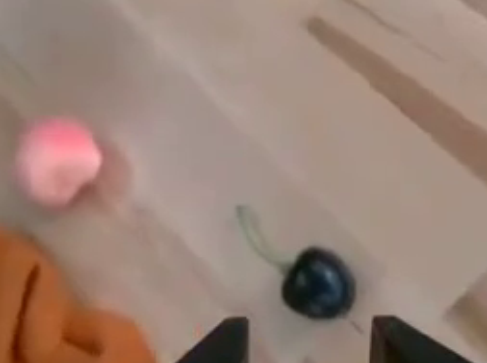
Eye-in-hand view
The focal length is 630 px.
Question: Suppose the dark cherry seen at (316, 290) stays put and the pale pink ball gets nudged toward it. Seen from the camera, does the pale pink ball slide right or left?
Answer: Right.

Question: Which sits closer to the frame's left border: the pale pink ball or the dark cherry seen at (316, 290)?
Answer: The pale pink ball.

